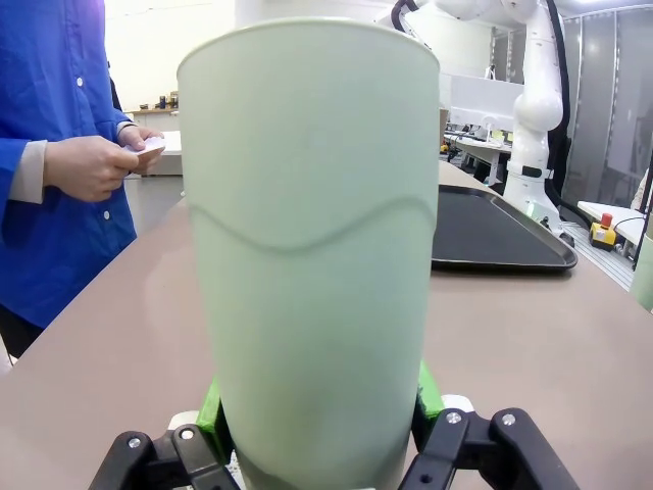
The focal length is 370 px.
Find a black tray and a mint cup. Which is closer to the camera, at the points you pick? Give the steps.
Black tray: pixel (484, 234), depth ≈ 46.5 cm
Mint cup: pixel (309, 116), depth ≈ 6.1 cm
Depths: 6.1 < 46.5
Answer: mint cup
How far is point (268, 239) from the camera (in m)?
0.068
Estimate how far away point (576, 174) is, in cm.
341.9
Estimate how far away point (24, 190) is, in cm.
33.9
